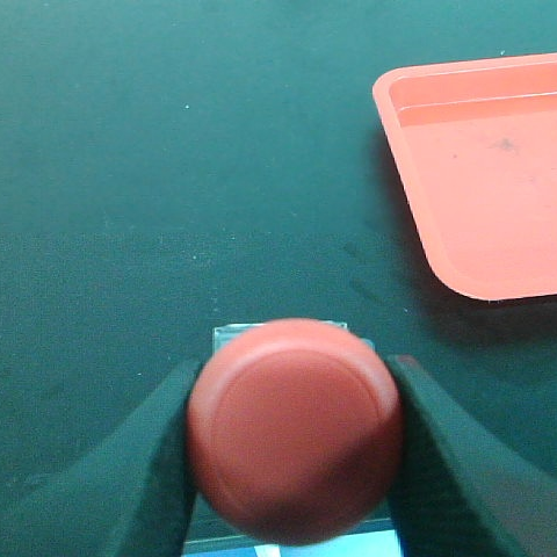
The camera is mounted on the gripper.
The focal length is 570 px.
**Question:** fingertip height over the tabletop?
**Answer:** 226 millimeters

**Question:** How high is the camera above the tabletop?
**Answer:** 338 millimeters

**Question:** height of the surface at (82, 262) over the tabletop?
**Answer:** 0 millimeters

